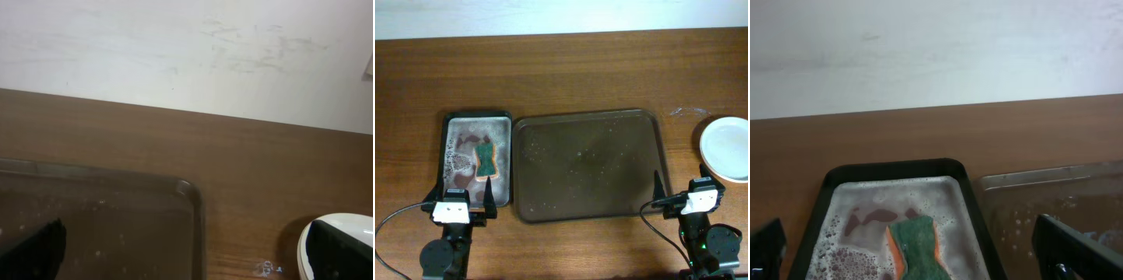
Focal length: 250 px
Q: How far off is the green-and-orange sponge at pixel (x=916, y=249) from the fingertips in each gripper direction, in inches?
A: 0.2 right, 5.2 down, 4.1 forward
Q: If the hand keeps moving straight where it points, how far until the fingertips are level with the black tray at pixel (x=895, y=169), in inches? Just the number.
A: 9.4
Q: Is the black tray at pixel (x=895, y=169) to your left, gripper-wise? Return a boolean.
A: True
